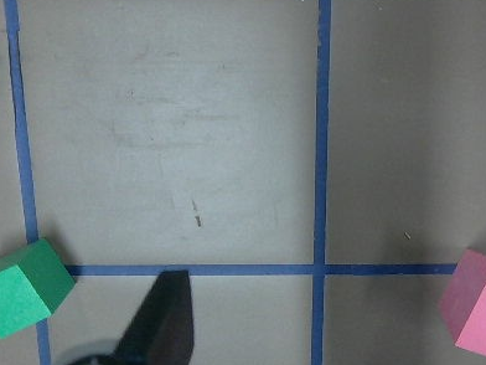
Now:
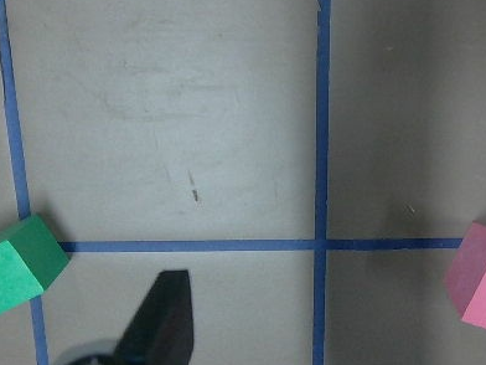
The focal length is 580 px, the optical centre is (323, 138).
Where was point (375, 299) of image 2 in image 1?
[371, 323]
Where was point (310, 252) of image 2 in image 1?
[309, 277]
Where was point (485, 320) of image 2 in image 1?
[479, 346]
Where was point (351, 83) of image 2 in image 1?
[350, 114]
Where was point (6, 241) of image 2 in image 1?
[15, 265]
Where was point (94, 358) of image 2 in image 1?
on the gripper
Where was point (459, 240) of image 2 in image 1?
[453, 266]
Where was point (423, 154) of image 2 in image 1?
[419, 182]
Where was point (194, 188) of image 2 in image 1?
[196, 214]
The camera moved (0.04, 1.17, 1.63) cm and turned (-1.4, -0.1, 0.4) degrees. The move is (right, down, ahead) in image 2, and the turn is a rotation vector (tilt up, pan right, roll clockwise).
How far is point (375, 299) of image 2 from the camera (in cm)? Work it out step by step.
Match in image 1: (371, 323)
Lens distortion: small
With the camera's turn undone = (371, 323) rotated by (1.4, 0.1, -0.4) degrees = (373, 307)
Parallax in y = 307 − 299 = 8 px, too small to triangulate
Depth ≈ 49.5 cm
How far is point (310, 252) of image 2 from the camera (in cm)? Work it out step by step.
Match in image 1: (309, 277)
Lens distortion: small
With the camera's turn undone = (309, 277) rotated by (1.4, 0.1, -0.4) degrees = (311, 262)
Parallax in y = 262 − 252 = 10 px
Pixels from centre = 262 − 138 = 124 px
Depth = (focal length × move down − pixels from centre × move ahead) ÷ parallax = (580 × 1.17 − 124 × 1.63) ÷ 10 = (678.6 − 202.12) ÷ 10 = 476.48 ÷ 10 = 47.6 cm
